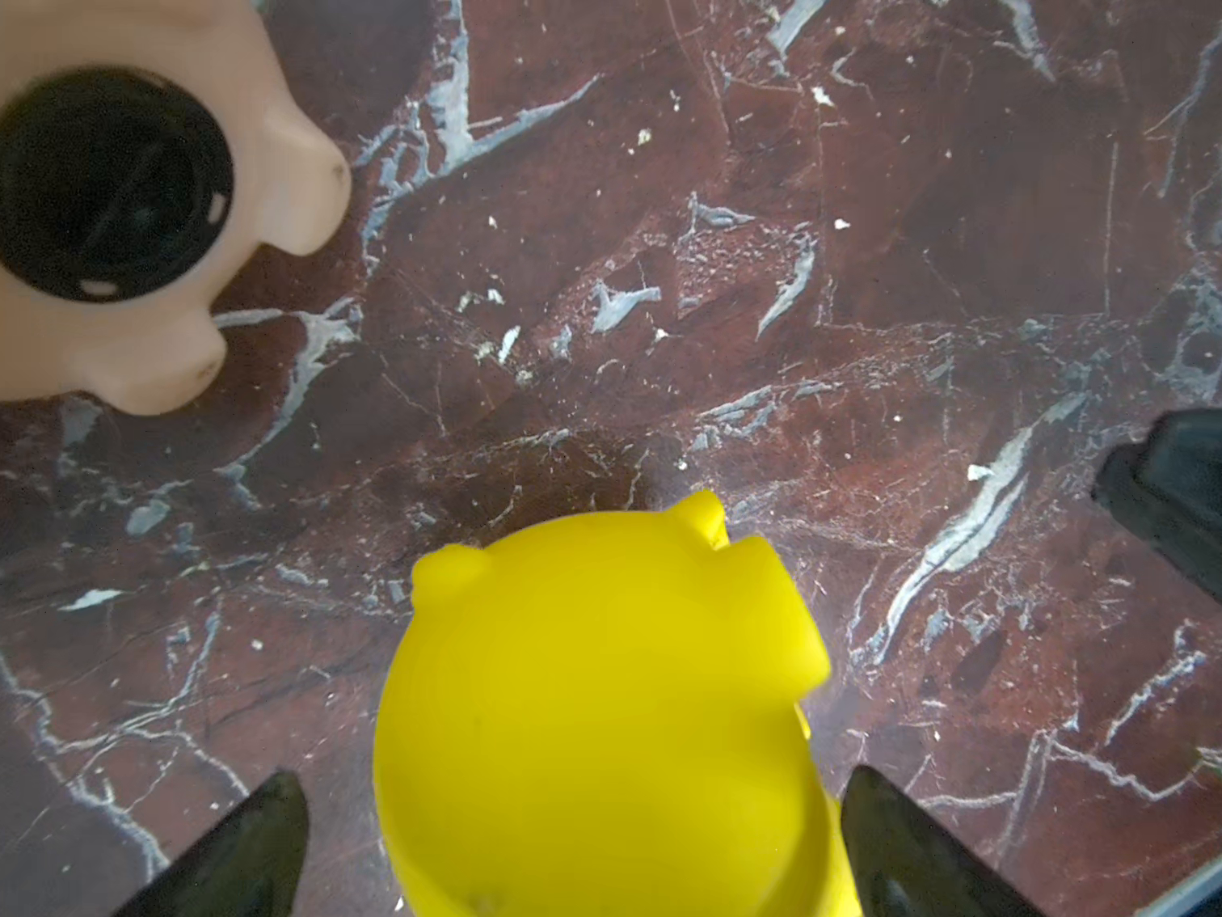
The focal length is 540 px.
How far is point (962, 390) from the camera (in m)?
0.20
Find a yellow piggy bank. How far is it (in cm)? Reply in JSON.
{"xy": [596, 696], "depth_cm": 9.6}
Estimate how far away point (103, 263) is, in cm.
10.7
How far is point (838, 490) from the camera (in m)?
0.20
